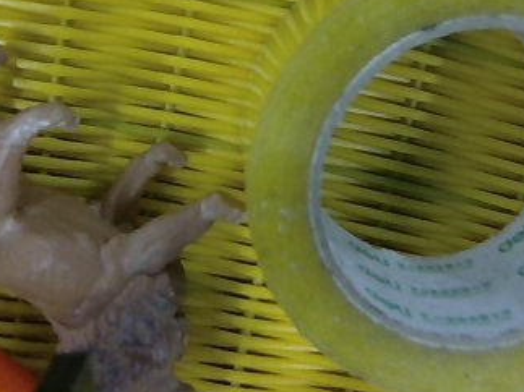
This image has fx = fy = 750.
Query: Is the tool tip left of the tape seen at x=458, y=326? Answer yes or no.
Result: Yes
Query: Give me the range from the camera to the tape seen at x=458, y=326. Answer in m.
Result: 0.19
